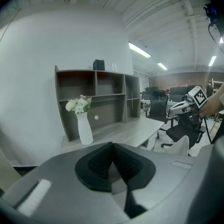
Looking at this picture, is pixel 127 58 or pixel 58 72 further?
pixel 127 58

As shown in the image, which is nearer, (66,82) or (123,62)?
(66,82)

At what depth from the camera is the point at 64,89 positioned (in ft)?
1.626

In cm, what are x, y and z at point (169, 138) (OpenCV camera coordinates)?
(142.3, 65.9, 126.3)

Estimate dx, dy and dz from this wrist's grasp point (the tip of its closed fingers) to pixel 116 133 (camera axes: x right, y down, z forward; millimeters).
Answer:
(30, 145, 471)

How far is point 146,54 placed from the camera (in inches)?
70.80

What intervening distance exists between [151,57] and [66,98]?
4.095 m

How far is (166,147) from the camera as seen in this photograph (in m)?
1.047

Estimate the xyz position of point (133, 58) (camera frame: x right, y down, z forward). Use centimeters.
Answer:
(110.3, -270.4, 271.9)

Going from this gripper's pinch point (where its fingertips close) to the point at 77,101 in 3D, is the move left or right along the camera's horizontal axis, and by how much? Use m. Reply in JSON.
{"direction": "left", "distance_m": 0.224}

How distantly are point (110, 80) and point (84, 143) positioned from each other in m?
0.682

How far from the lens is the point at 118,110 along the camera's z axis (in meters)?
0.839

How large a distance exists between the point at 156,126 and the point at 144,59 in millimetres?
3817

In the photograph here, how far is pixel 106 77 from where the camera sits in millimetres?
685

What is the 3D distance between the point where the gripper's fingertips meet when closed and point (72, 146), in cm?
48.6

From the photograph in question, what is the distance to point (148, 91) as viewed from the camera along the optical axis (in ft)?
9.114

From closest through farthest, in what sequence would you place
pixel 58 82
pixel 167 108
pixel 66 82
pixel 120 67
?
pixel 58 82, pixel 66 82, pixel 120 67, pixel 167 108

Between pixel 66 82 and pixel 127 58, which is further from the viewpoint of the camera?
pixel 127 58

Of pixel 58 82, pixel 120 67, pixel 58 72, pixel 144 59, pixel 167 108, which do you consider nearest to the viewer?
pixel 58 72

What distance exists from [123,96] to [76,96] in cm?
49.3

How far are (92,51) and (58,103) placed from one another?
656 millimetres

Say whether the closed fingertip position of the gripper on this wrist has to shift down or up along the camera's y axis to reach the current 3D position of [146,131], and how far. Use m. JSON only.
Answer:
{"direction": "down", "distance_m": 0.128}

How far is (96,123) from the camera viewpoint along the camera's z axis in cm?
73.0

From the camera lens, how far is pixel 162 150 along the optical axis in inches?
40.14

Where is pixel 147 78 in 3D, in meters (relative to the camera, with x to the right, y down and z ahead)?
(3.063, -2.838, 4.909)

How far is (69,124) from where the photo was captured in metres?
0.544

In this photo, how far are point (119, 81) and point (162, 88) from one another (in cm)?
519.0
